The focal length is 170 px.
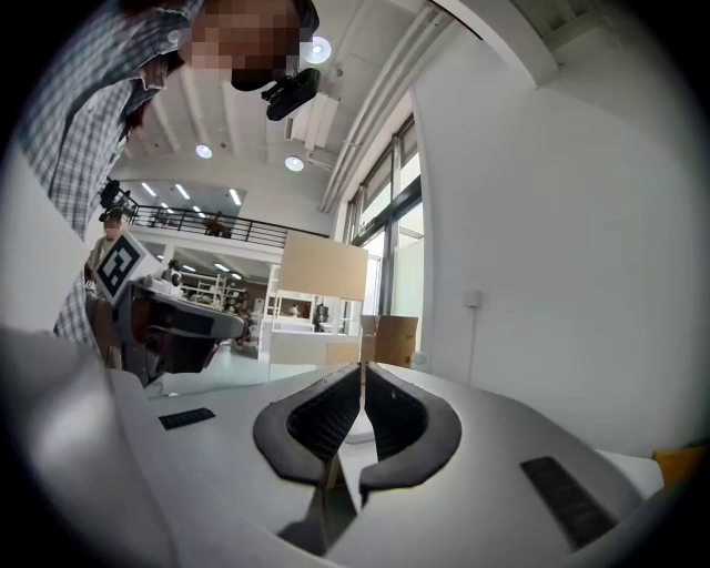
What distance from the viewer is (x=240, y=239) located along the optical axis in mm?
4443

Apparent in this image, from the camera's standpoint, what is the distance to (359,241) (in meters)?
3.316

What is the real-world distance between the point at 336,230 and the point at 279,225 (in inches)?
72.69

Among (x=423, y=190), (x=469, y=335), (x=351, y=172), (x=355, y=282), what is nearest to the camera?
(x=469, y=335)

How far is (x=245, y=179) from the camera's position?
4.270 metres

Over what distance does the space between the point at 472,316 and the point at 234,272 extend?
6440 millimetres

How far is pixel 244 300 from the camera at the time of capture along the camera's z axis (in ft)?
12.050

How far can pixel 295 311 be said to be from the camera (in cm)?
354.4

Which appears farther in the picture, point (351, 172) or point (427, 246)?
point (351, 172)

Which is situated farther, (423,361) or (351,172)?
(351,172)

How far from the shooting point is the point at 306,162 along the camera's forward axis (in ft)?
14.012

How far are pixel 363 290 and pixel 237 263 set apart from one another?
4688 millimetres

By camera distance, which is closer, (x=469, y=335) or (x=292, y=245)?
(x=469, y=335)

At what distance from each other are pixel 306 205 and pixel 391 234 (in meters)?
4.059

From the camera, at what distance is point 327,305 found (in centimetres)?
416.1

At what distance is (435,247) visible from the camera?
1.108 m

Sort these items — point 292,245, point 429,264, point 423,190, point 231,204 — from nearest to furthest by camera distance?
point 429,264 < point 423,190 < point 292,245 < point 231,204

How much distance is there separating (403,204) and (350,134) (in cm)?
238.1

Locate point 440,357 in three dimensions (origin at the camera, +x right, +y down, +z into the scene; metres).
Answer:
(0.476, 0.452, 0.908)

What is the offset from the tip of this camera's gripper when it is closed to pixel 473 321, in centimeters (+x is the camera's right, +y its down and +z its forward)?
(58.6, 14.7, 66.3)

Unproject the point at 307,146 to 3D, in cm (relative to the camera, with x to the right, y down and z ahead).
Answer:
(-142.1, -357.6, 357.6)

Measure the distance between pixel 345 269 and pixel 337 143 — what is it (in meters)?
3.936

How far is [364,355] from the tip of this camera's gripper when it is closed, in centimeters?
117.5

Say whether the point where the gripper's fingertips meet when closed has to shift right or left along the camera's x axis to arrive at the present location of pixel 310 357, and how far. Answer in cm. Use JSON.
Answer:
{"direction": "left", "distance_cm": 53.9}

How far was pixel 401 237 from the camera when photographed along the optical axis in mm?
2288

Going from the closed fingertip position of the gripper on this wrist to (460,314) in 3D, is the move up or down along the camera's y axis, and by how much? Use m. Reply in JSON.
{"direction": "down", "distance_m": 0.124}

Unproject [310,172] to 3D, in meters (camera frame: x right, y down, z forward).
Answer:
(-1.666, -3.551, 4.685)
